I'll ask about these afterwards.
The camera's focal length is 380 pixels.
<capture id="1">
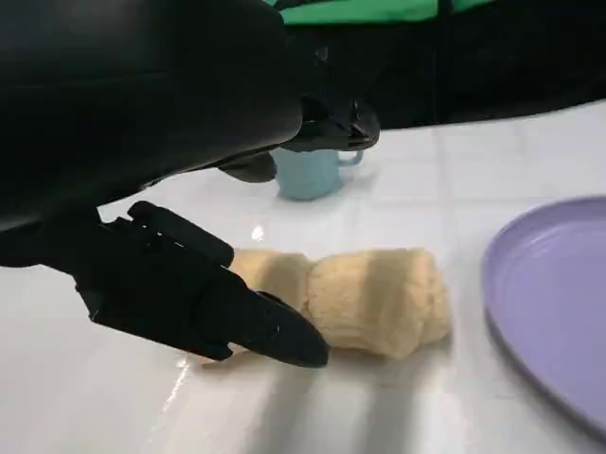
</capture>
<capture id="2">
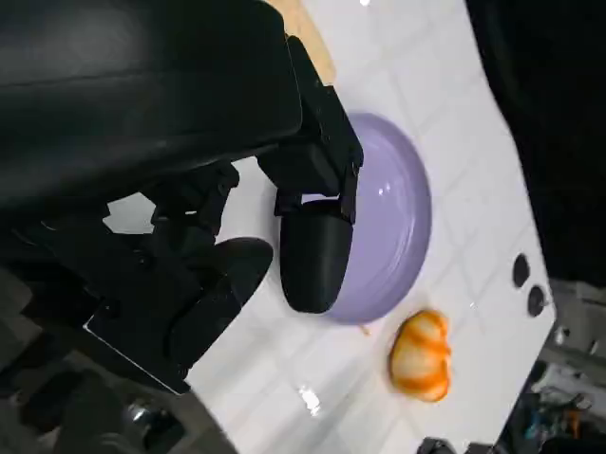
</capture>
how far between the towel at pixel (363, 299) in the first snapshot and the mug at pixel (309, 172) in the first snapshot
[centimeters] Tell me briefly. Roughly 18.9 cm in a straight line.
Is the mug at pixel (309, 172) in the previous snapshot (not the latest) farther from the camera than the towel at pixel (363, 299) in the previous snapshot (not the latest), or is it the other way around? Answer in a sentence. It would be the mug.
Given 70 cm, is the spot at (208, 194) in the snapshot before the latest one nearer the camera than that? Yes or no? Yes
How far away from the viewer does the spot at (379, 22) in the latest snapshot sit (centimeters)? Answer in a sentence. I'd estimate 37.1 cm.
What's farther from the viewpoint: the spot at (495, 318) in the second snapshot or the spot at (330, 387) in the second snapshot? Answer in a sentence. The farther one is the spot at (495, 318) in the second snapshot.
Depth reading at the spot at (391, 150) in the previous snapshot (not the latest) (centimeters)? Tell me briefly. About 44.6 cm.
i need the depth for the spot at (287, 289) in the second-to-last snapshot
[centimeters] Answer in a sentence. It's roughly 23.3 cm from the lens.
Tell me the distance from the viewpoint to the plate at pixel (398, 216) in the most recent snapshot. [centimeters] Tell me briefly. About 39.1 cm.
